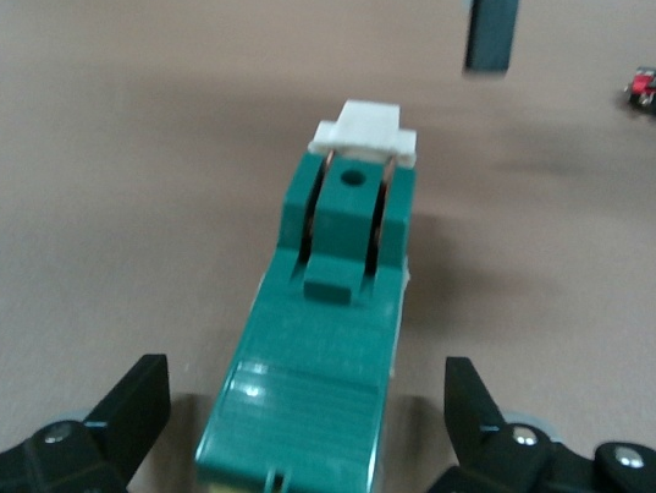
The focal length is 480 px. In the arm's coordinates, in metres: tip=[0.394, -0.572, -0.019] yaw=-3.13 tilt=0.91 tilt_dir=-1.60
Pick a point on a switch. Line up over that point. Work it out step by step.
Switch: pixel (328, 323)
Where the gripper would land: (307, 383)
Offset right in the image ≈ 0.006 m
Offset up in the image ≈ 0.000 m
Image right, in the arm's axes = (cos(yaw), sin(yaw)) = (cos(-3.13), sin(-3.13)) = (-1.000, -0.012)
Image up, in the arm's axes = (-sin(yaw), cos(yaw)) = (0.012, -1.000)
Move = offset right × image right + offset up × image up = 0.006 × (-1.000, -0.012) + 0.000 × (0.012, -1.000) = (-0.006, 0.000) m
Goal = tip + move = (0.394, -0.572) + (-0.006, 0.000) = (0.388, -0.572) m
Length of the move = √((-0.006)² + 0.000²) = 0.006 m
Lined up before moving (within 0.02 m)? 0.006 < 0.02, so yes
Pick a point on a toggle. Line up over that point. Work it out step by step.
Toggle: pixel (367, 131)
Where the gripper would land: (307, 383)
Offset right in the image ≈ 0.021 m
Offset up in the image ≈ 0.073 m
Image right, in the arm's axes = (cos(yaw), sin(yaw)) = (cos(-3.13), sin(-3.13)) = (-1.000, -0.012)
Image up, in the arm's axes = (-sin(yaw), cos(yaw)) = (0.012, -1.000)
Move = offset right × image right + offset up × image up = 0.021 × (-1.000, -0.012) + 0.073 × (0.012, -1.000) = (-0.020, -0.073) m
Goal = tip + move = (0.394, -0.572) + (-0.020, -0.073) = (0.374, -0.645) m
Length of the move = √((-0.020)² + (-0.073)²) = 0.076 m
Lined up before moving (within 0.02 m)? 0.076 ≥ 0.02, so no
